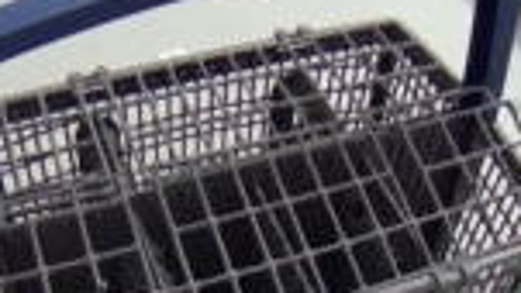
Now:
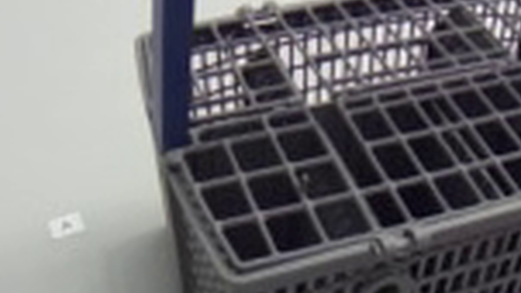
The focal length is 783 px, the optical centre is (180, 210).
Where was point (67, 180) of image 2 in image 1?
out of view
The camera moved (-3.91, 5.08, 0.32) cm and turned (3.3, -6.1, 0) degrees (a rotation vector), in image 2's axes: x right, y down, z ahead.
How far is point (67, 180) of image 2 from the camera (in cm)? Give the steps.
In image 1: out of view, so can't triangulate
Depth by eye: about 45.7 cm
